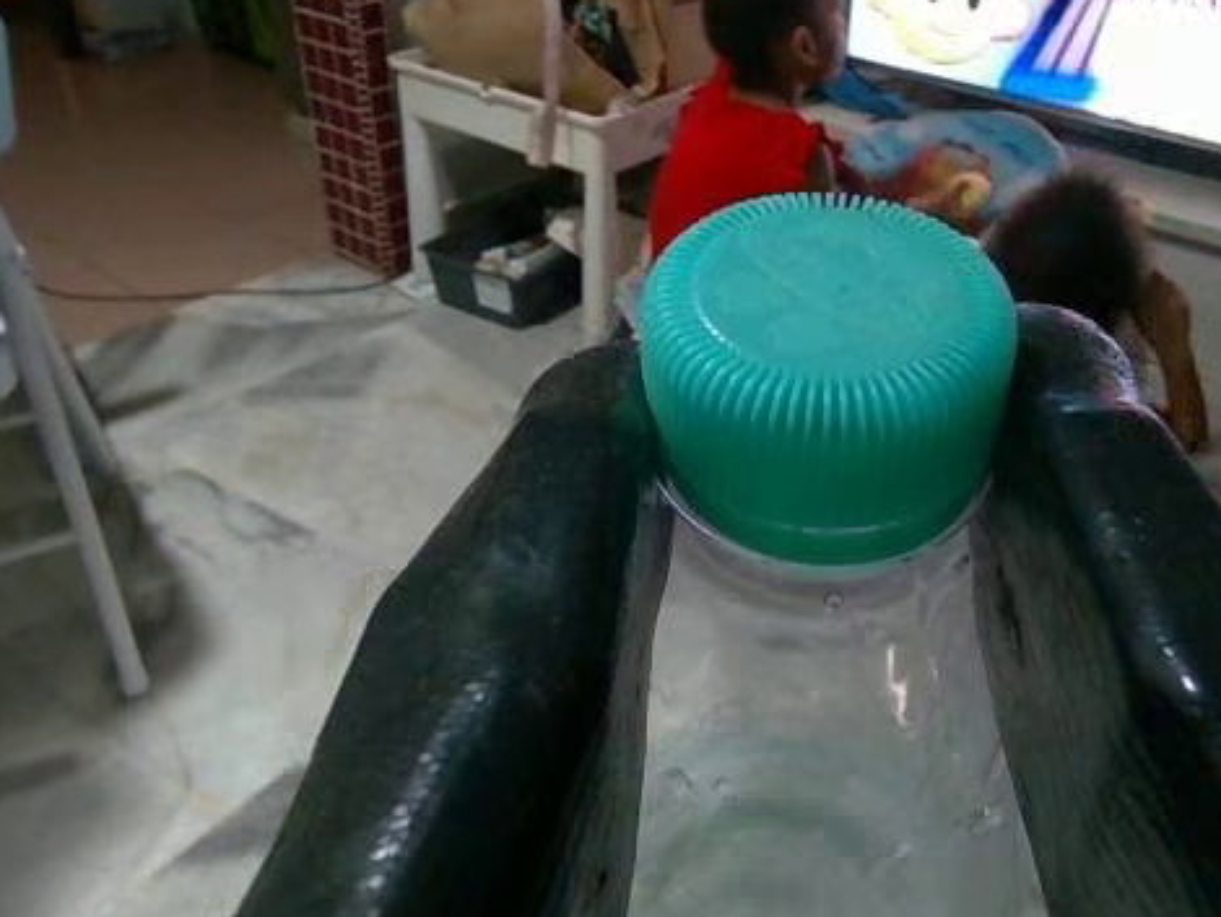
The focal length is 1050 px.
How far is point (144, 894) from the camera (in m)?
0.875
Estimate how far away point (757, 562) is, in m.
0.083
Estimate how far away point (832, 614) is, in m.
0.087
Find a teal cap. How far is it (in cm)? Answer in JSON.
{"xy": [827, 372], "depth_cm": 7.3}
